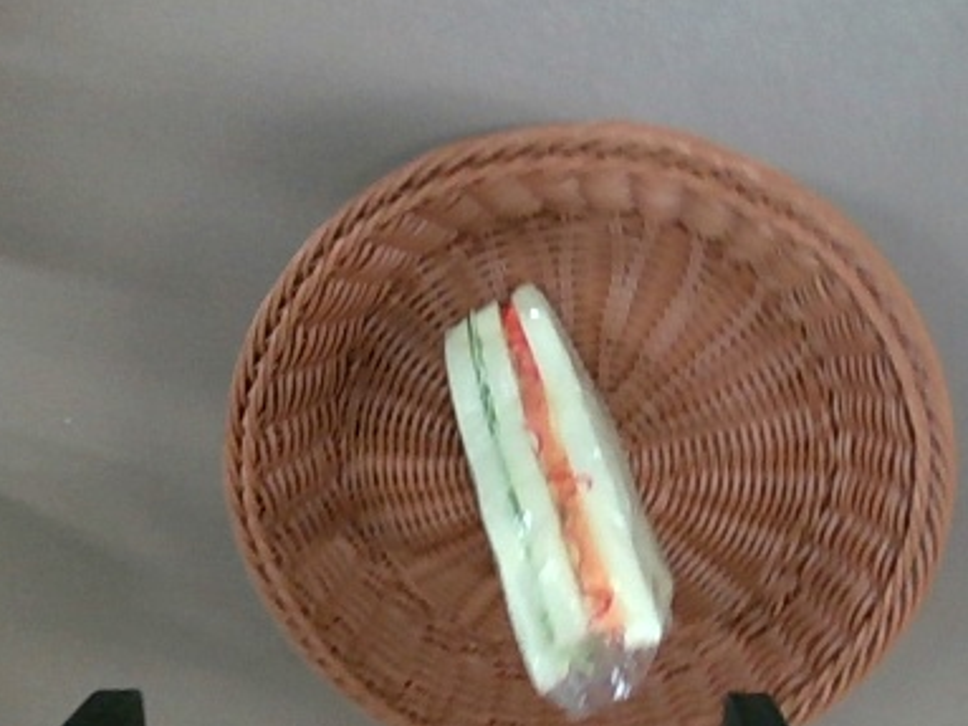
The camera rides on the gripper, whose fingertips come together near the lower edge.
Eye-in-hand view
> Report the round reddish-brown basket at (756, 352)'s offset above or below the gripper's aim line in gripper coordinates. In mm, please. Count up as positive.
27
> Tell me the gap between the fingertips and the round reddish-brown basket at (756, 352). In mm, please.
281
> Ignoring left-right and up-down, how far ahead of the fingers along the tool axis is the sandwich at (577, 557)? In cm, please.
17.7
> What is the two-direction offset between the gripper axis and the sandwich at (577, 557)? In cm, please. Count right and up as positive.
[3.5, -3.5]
